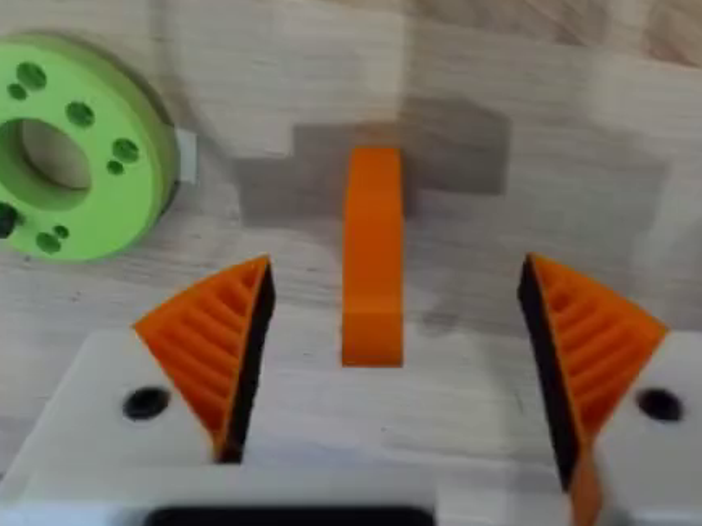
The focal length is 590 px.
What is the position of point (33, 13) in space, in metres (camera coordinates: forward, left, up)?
(0.221, 0.116, 0.091)

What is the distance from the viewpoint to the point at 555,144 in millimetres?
234

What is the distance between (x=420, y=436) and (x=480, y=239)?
12.7cm

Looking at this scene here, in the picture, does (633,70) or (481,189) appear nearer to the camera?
(633,70)

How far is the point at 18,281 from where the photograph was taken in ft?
0.940

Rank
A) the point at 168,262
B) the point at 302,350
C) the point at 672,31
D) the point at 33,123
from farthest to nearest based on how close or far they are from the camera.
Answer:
the point at 302,350 > the point at 168,262 > the point at 33,123 > the point at 672,31

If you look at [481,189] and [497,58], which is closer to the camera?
[497,58]

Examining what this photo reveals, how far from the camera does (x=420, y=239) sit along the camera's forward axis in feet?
0.856

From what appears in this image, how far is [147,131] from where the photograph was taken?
0.736 feet

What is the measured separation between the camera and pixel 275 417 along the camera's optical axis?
0.325 m

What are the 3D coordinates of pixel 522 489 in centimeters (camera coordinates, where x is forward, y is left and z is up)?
(34.6, -10.1, -13.4)

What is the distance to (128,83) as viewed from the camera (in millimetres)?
224

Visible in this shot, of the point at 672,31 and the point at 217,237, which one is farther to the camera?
the point at 217,237

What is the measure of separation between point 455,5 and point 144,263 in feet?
0.574

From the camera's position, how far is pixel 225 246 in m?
0.269

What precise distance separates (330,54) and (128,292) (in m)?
0.149

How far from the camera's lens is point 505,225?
0.834 ft

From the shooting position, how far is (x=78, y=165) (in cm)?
25.0

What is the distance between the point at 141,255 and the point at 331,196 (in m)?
0.093

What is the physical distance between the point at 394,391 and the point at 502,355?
59 millimetres

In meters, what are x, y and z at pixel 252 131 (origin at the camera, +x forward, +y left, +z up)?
(0.239, 0.039, 0.053)

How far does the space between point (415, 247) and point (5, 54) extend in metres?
0.170

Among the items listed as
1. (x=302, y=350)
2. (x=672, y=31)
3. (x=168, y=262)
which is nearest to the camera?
(x=672, y=31)
